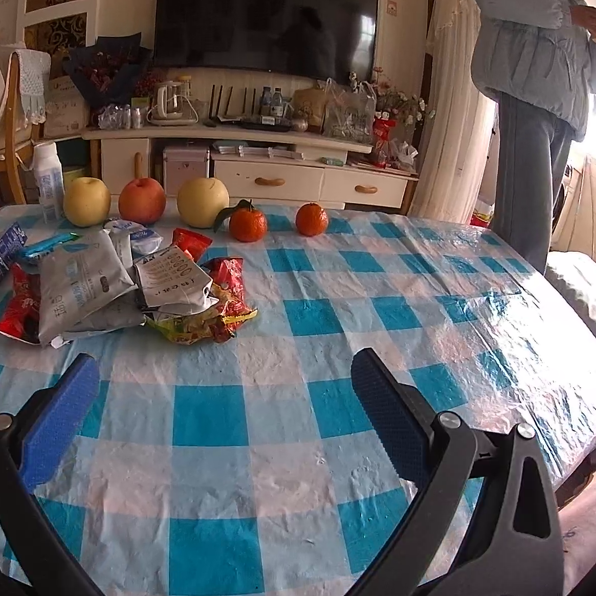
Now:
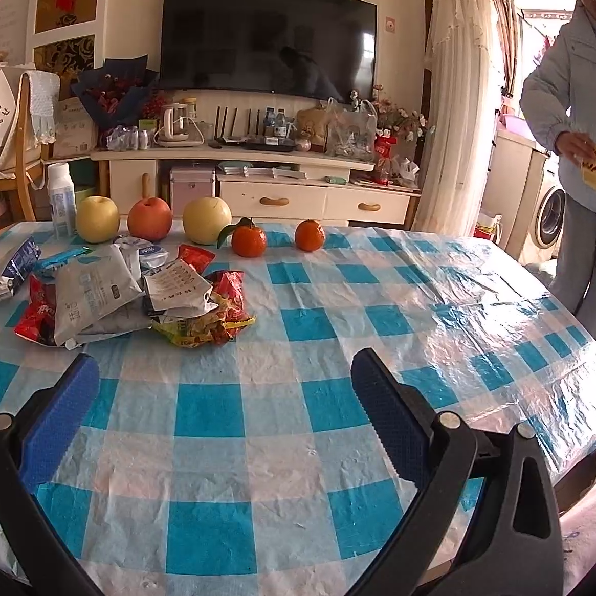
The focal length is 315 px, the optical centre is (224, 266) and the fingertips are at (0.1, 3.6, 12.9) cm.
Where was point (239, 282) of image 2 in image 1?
[238, 270]
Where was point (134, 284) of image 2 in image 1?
[125, 275]
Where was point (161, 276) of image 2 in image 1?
[155, 265]
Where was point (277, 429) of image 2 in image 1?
[283, 436]
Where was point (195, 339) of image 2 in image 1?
[192, 336]
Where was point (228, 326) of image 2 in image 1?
[228, 321]
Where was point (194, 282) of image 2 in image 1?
[192, 273]
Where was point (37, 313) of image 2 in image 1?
[21, 307]
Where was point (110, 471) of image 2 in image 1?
[103, 486]
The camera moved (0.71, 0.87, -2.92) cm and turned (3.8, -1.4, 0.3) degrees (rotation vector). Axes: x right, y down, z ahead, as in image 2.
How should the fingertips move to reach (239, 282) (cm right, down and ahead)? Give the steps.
Same point in image 1: (238, 270)
Lens distortion: small
With the camera's turn undone = (238, 270) rotated by (-3.8, 1.4, -0.3) degrees = (246, 291)
Disparity in y = 291 - 282 = 9 px, too small to triangulate
Depth by eye: about 39.1 cm
Right of the camera = (x - centre x) * depth / focal length = (239 - 224) * 39.1 / 315 = 1.9 cm
Down from the camera = (y - centre y) * depth / focal length = (282 - 266) * 39.1 / 315 = 2.0 cm
Offset = (right, down, depth) - fingertips = (1.9, 2.0, 39.1) - (0.1, 3.6, 12.9) = (1.8, -1.6, 26.2) cm
Would the fingertips close on that exact spot? no
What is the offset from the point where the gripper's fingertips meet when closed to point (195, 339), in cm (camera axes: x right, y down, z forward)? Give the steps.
Same point in image 1: (192, 336)
Lens distortion: small
With the camera's turn undone = (192, 336) rotated by (-3.8, 1.4, -0.3) degrees = (200, 358)
Disparity in y = 358 - 339 = 19 px
Pixels from centre = 358 - 266 = 92 px
Depth = (focal length * move down - pixels from centre * move ahead) / disparity = (315 * 0.87 - 92 * (-2.92)) / 19 = (274.05 - (-268.64)) / 19 = 542.69 / 19 = 28.6 cm
Right of the camera: about -2.7 cm
Down from the camera: about 6.8 cm
Offset = (right, down, depth) - fingertips = (-2.7, 6.8, 28.6) - (0.1, 3.6, 12.9) = (-2.8, 3.2, 15.7) cm
Would the fingertips close on that exact spot? no
